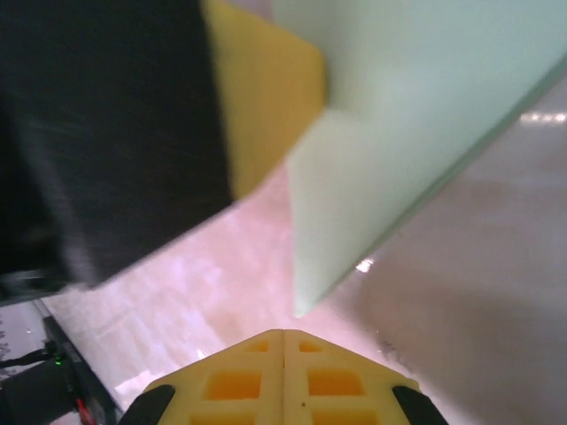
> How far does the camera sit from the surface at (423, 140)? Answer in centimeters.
The surface at (423, 140) sits about 8 cm away.
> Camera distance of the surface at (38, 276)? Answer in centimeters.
I'd estimate 6 cm.
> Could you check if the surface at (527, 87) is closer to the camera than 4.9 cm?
nope
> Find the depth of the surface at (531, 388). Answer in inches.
Close to 3 in.
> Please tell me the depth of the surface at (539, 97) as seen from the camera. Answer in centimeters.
Roughly 6 cm.
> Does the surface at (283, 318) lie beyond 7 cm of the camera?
yep
